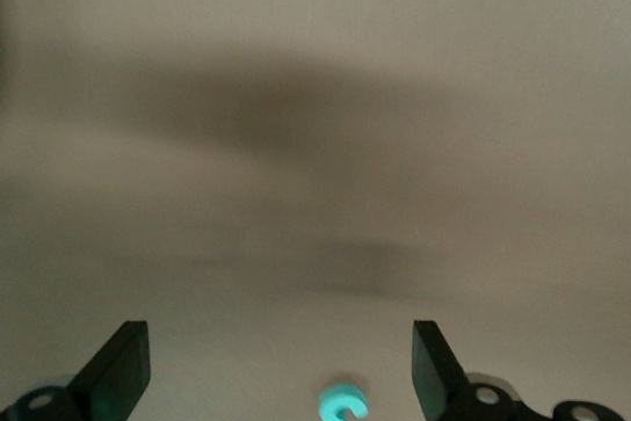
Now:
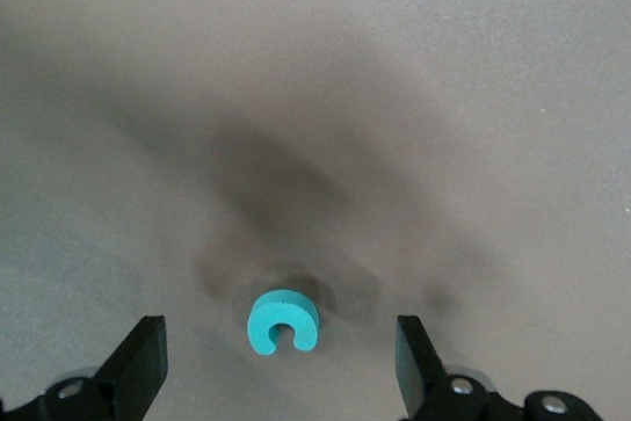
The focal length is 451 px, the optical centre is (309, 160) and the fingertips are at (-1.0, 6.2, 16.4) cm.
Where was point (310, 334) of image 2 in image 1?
[363, 411]
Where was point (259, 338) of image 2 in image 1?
[331, 419]
